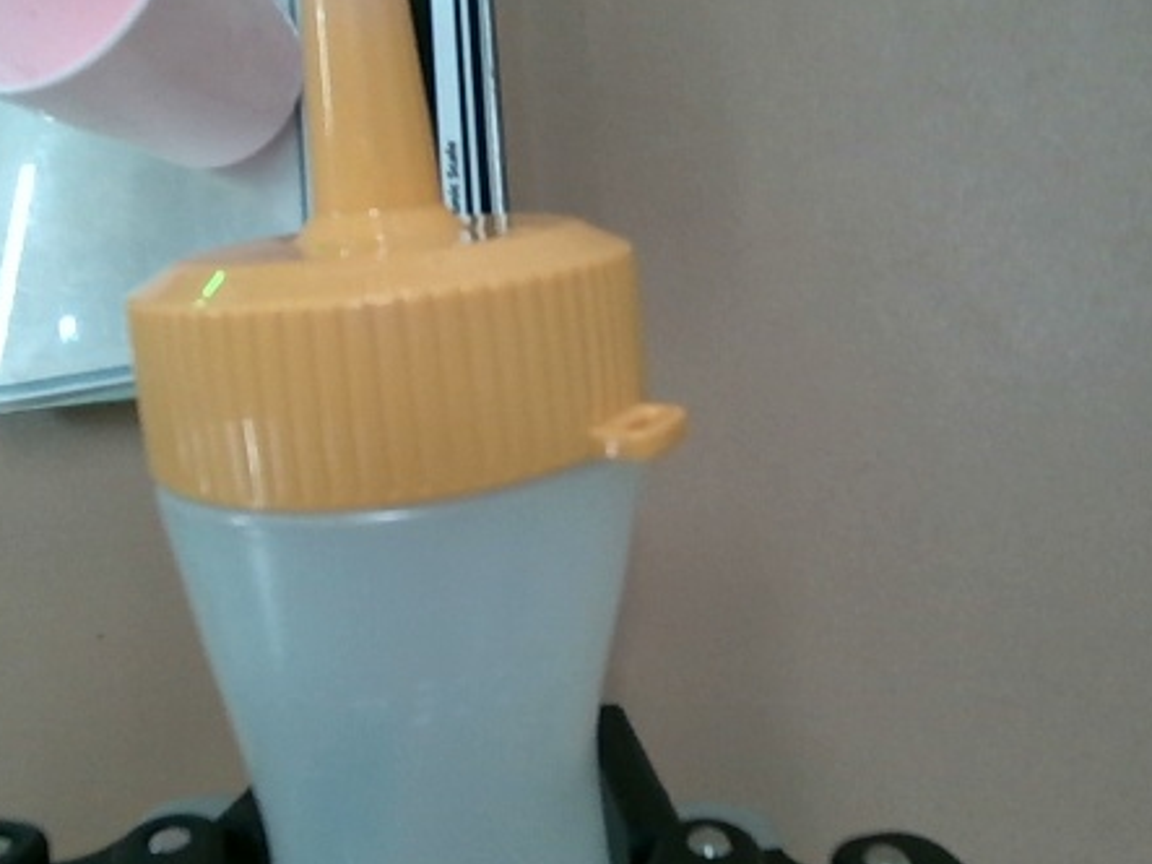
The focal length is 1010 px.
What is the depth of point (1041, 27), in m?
0.28
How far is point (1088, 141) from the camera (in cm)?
27.2
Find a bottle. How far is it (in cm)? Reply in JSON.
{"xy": [401, 425], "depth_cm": 9.9}
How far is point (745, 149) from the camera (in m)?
0.30
